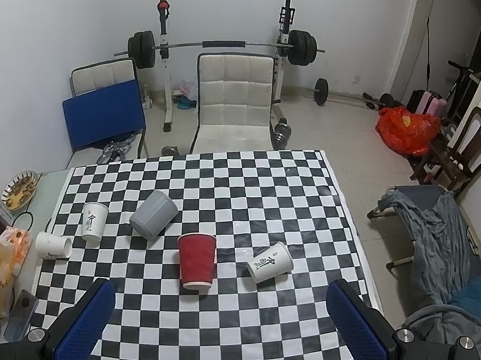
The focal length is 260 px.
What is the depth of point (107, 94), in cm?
120.7
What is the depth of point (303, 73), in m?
2.307
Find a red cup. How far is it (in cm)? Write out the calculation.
Position in the image: (195, 247)
Edges: (196, 232), (196, 289)
Span in the image = 289 - 232 = 57 px
Physical span ~ 12.3 cm
Distance = focal length * physical span / span in the image = 260 * 12.3 / 57 = 56.1 cm
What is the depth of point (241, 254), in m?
0.619
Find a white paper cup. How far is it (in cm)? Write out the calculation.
Position in the image: (273, 262)
Edges: (250, 273), (289, 254)
Span in the image = sqrt((289 - 250)**2 + (273 - 254)**2) = 43 px
Physical span ~ 9.6 cm
Distance = focal length * physical span / span in the image = 260 * 9.6 / 43 = 58.0 cm
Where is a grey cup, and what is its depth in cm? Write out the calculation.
Position in the image: (156, 211)
Edges: (137, 232), (169, 197)
Span in the image = sqrt((169 - 137)**2 + (232 - 197)**2) = 47 px
Physical span ~ 11.6 cm
Distance = focal length * physical span / span in the image = 260 * 11.6 / 47 = 64.2 cm
